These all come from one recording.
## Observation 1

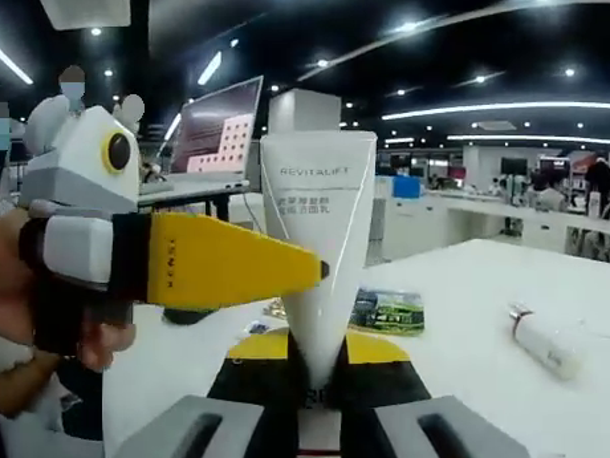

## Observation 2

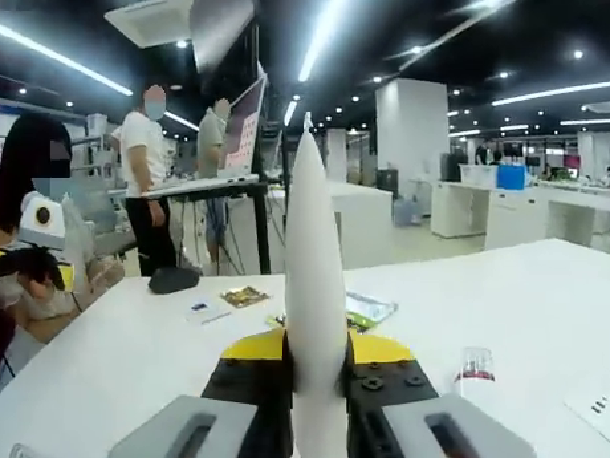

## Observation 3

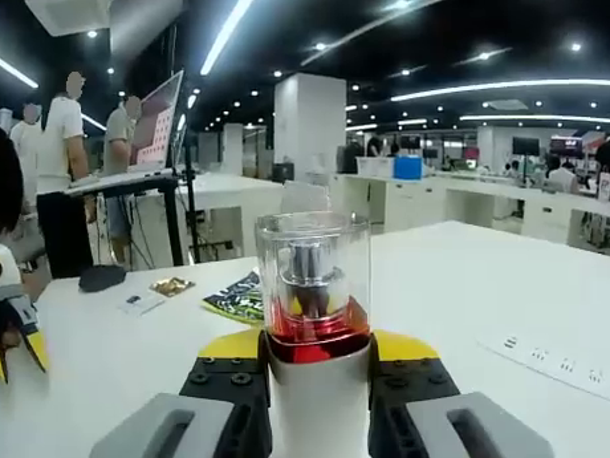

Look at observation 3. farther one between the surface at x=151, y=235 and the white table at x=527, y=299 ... The surface at x=151, y=235.
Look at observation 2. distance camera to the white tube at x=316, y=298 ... 9 cm.
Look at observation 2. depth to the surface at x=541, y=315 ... 28 cm.
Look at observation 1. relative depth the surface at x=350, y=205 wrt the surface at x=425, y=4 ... -184 cm.
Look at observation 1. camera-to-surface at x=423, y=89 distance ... 422 cm.
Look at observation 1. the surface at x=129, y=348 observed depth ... 27 cm.
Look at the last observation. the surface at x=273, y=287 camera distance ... 9 cm.
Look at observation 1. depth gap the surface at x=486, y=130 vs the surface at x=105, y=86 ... 139 cm.
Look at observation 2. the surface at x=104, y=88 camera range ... 352 cm.
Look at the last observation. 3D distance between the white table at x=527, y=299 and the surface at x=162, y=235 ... 186 cm.
